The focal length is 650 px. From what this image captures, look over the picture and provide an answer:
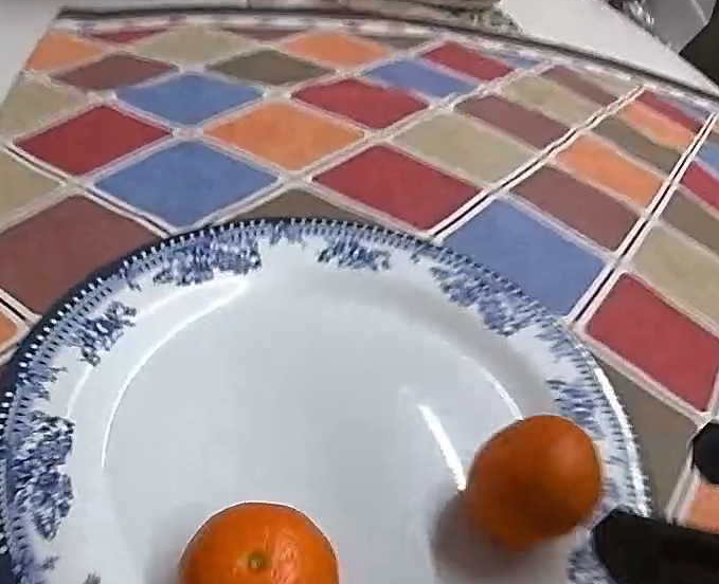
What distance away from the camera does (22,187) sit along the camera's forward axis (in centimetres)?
29.8

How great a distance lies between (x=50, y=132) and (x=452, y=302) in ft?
0.81

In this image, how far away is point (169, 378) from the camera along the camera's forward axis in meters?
0.21

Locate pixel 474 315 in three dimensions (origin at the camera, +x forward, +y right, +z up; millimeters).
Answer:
(256, 46, -8)

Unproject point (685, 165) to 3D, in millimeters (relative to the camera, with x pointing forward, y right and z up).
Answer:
(470, 260, 114)

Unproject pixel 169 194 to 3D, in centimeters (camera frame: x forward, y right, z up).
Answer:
(30.5, -8.9, 5.0)

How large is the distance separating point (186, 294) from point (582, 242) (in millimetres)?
209

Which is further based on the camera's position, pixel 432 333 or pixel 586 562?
pixel 432 333

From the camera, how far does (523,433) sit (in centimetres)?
18.3

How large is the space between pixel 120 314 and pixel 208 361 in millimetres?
37

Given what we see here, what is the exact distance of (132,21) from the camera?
0.51 metres

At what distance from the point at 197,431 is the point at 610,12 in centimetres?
99.1

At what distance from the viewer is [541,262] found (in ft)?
1.02

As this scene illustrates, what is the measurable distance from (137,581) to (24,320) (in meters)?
0.12

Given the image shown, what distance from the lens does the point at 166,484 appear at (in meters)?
0.18

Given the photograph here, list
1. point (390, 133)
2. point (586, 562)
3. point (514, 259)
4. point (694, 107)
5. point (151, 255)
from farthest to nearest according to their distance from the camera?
point (694, 107) → point (390, 133) → point (514, 259) → point (151, 255) → point (586, 562)

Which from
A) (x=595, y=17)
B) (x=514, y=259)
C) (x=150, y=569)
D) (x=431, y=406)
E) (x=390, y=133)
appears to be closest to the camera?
(x=150, y=569)

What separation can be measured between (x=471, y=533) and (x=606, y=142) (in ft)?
1.18

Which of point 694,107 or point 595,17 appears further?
point 595,17

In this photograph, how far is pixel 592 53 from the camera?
2.187 ft

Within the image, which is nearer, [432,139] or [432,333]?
[432,333]

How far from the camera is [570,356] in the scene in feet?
0.80

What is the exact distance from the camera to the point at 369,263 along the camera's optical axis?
0.27 meters
